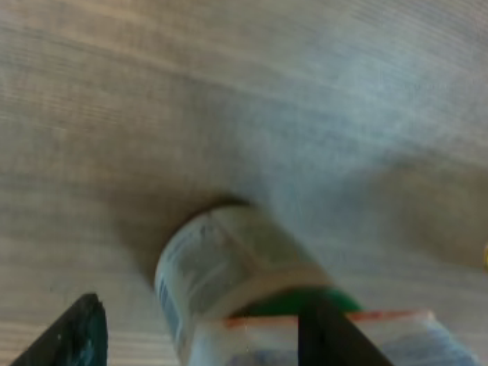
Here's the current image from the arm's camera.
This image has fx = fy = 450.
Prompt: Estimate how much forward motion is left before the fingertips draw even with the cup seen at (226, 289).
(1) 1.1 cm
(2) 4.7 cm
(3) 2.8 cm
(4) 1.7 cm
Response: 2

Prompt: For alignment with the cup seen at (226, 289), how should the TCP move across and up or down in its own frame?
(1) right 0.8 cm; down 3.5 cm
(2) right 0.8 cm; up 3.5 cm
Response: 1

